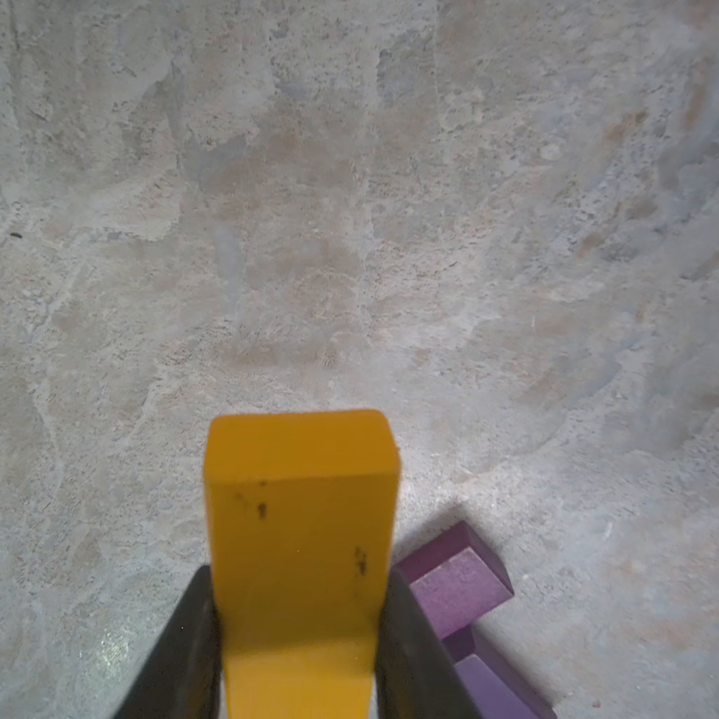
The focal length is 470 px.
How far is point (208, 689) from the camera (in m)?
0.07
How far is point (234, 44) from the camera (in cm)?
15.1
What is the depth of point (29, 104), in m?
0.17
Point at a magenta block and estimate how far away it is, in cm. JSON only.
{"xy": [457, 575], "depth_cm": 17.9}
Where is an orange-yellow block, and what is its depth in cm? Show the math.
Pixel: (299, 473)
Edge pixels: (211, 564), (388, 564)
Apparent size = 388 - 211 = 177 px
Real size: about 2.7 cm
Depth = focal length * real size / apparent size = 470 * 2.7 / 177 = 7.2 cm
